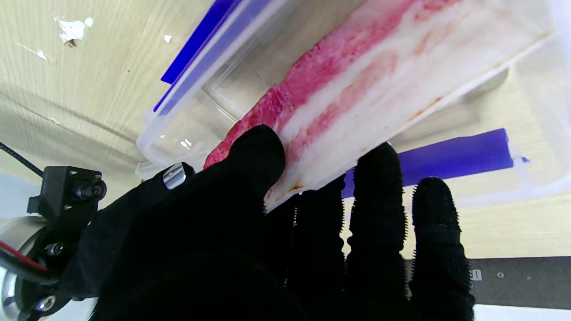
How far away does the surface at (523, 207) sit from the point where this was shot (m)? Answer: Close to 0.245 m.
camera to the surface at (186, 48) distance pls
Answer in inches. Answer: The camera is 6.3 in from the surface at (186, 48).
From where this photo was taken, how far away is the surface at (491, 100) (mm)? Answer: Roughly 149 mm.
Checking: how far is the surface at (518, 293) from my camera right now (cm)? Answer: Depth: 34.0 cm.
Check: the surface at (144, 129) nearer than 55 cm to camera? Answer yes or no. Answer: yes
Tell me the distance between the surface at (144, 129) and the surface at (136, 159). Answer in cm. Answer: Looks like 8.8 cm.
